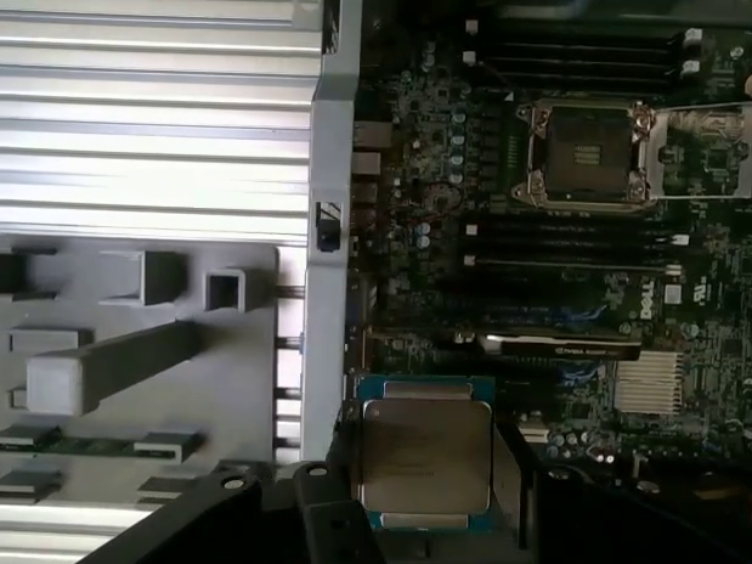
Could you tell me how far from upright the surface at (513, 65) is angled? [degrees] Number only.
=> 84
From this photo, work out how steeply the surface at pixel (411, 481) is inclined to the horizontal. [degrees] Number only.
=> 1
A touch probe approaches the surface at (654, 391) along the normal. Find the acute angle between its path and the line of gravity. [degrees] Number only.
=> 7
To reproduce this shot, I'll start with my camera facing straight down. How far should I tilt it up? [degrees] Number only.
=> 3
